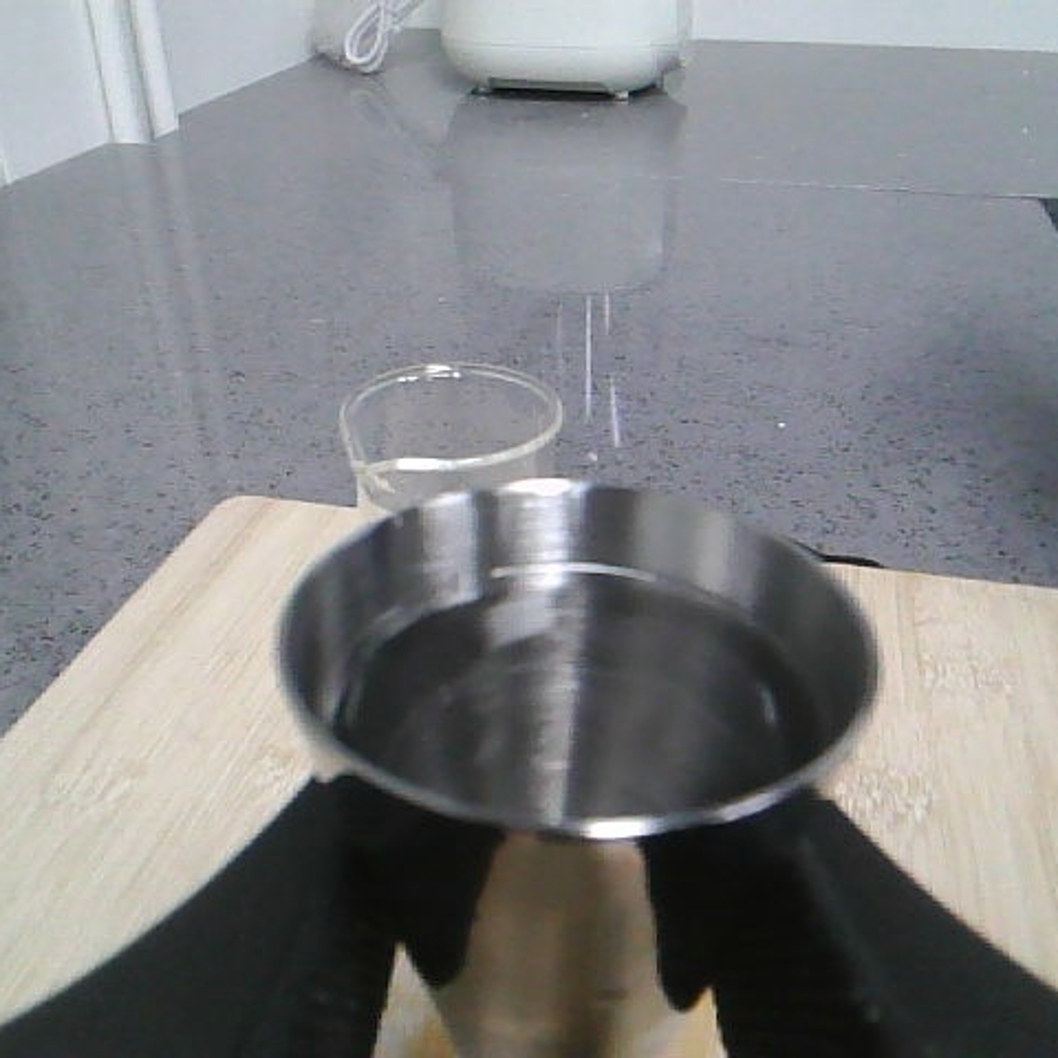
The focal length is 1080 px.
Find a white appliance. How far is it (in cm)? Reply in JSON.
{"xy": [565, 45], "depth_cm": 89.5}
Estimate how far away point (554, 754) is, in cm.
11.3
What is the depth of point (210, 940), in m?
0.073
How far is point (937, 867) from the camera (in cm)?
21.1
